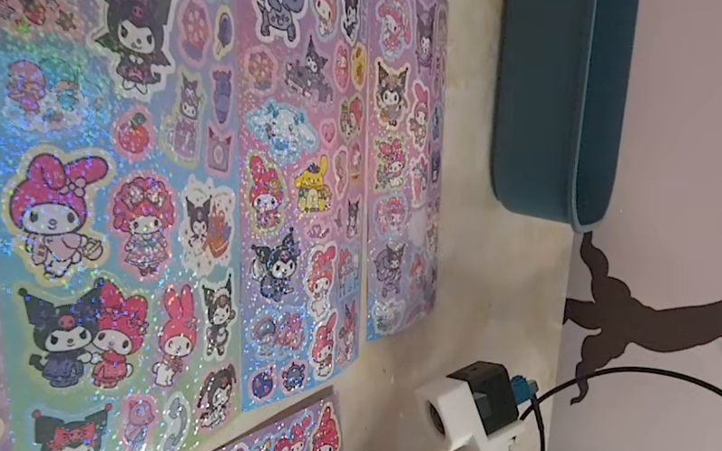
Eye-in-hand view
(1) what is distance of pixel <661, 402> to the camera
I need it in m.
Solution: I'd say 0.747 meters.
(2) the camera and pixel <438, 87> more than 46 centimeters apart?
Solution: No
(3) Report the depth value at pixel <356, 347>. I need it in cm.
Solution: Approximately 31.3 centimeters.
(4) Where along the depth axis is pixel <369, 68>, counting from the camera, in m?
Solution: The depth is 0.301 meters.
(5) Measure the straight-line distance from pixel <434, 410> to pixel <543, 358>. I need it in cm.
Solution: Straight line: 42.3 centimeters.
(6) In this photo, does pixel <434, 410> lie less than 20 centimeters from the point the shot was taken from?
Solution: No
